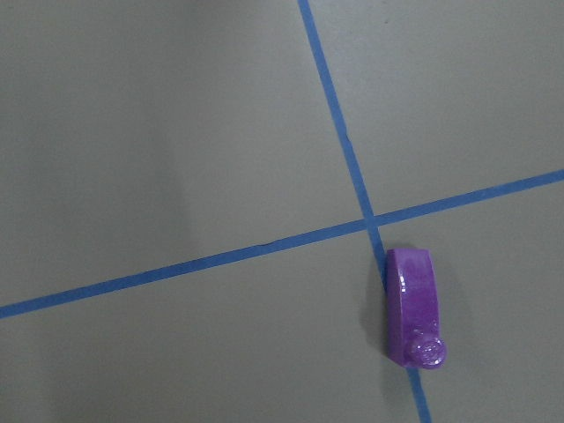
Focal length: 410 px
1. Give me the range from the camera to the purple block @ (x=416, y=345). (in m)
In camera coordinates, the purple block @ (x=416, y=345) has a depth of 0.314 m.
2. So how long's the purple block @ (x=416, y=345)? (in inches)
Judging from the image, the purple block @ (x=416, y=345) is about 3.7 in long.
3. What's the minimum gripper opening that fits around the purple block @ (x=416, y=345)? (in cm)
To fit around the purple block @ (x=416, y=345), the fingers should spread 4.2 cm.
